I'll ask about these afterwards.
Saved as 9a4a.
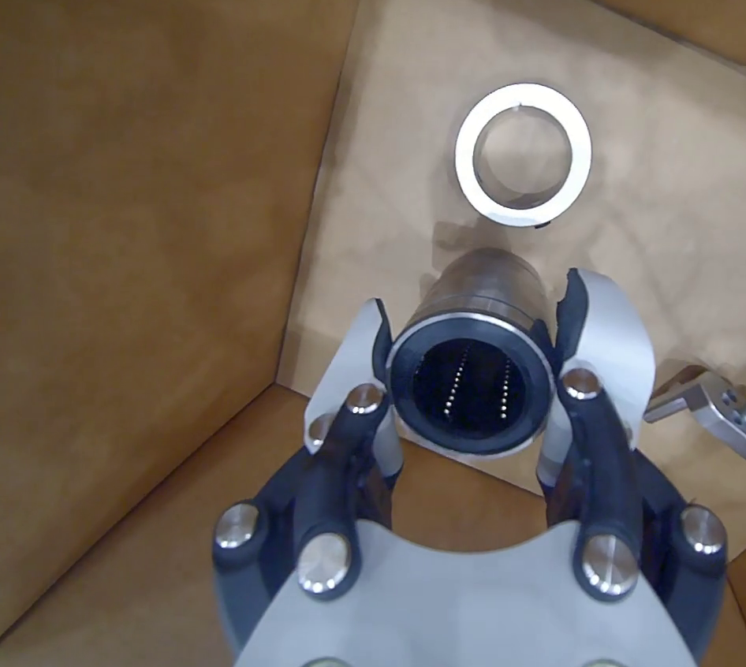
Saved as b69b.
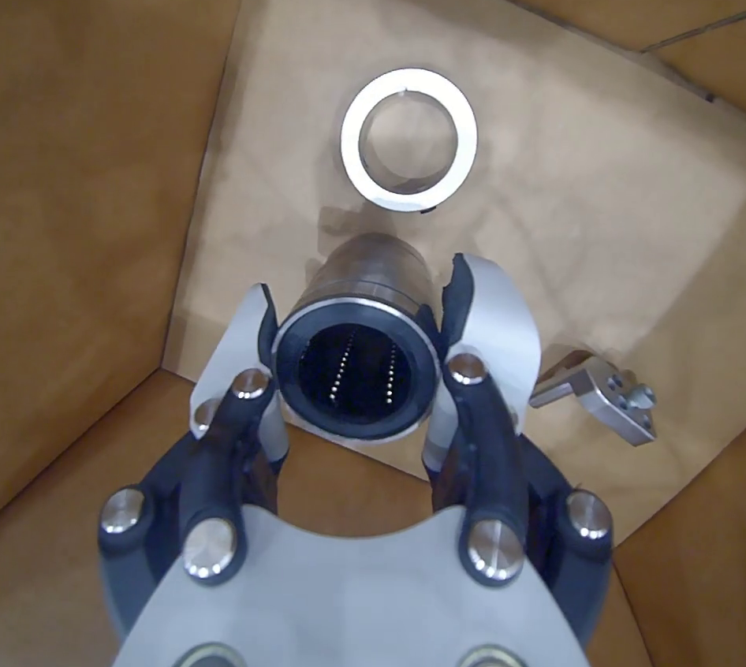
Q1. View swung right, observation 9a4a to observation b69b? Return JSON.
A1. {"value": "yes"}

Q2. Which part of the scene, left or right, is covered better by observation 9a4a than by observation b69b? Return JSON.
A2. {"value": "left"}

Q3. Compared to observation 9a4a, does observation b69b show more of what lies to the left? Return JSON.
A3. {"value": "no"}

